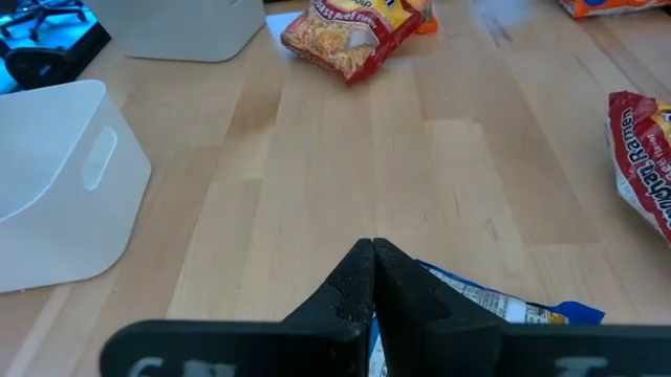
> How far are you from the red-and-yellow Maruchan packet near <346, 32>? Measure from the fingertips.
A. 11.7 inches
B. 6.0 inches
A. 11.7 inches
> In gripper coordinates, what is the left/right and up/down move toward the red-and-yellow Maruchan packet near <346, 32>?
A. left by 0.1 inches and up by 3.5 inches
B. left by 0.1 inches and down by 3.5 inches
A. left by 0.1 inches and up by 3.5 inches
